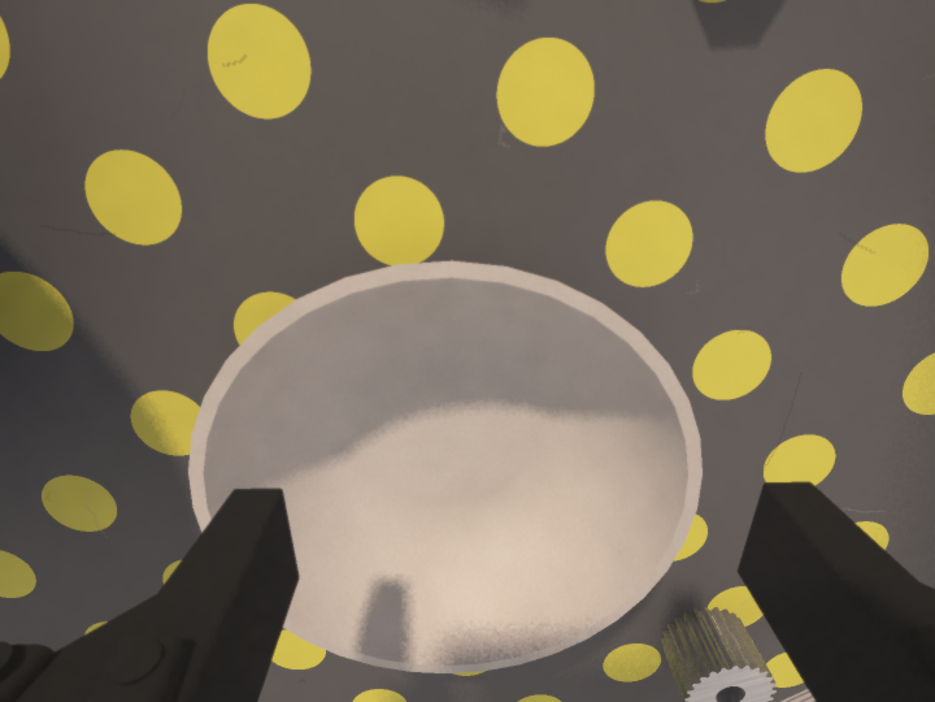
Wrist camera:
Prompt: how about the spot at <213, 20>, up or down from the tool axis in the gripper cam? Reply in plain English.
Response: In the picture, up.

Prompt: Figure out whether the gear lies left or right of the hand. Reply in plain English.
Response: Right.

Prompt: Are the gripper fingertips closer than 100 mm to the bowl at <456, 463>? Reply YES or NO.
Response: YES

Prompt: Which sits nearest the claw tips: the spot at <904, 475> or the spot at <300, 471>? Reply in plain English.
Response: The closer one is the spot at <300, 471>.

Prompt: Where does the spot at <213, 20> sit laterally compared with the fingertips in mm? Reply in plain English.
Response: Just about 57 mm left.

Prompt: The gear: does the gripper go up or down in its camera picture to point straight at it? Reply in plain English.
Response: Needs to go down.

